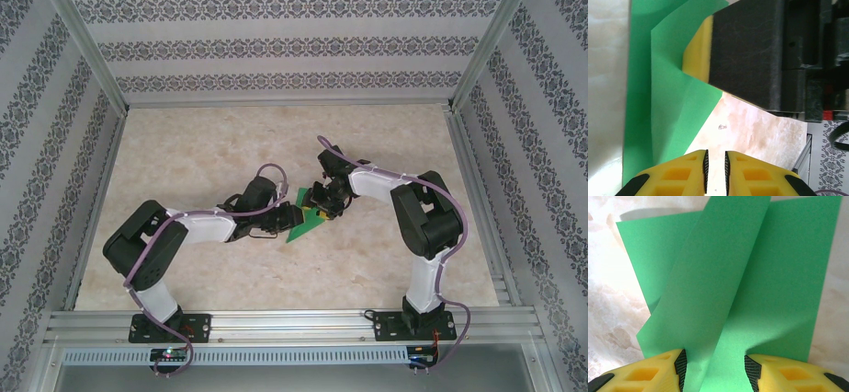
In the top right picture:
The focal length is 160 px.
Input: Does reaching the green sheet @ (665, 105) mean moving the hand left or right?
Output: Left
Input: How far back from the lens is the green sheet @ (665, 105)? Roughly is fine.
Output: Around 12 cm
